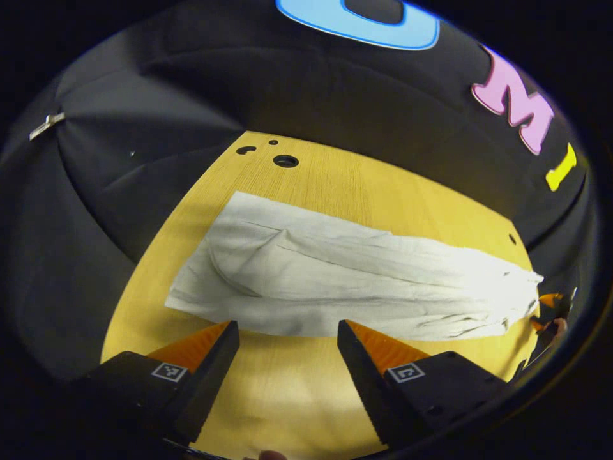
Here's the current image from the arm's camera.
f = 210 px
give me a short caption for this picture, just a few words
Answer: gripper over white folded cloth on a table
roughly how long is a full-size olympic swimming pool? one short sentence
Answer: an olympic swimming pool is 50 metres long.
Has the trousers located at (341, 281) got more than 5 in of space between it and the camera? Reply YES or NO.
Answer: YES
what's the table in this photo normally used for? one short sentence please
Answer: a table is normally used for putting things on while you work or eat.
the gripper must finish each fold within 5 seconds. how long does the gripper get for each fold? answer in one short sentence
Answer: it gets 5 seconds for each fold.
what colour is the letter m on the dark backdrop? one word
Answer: pink
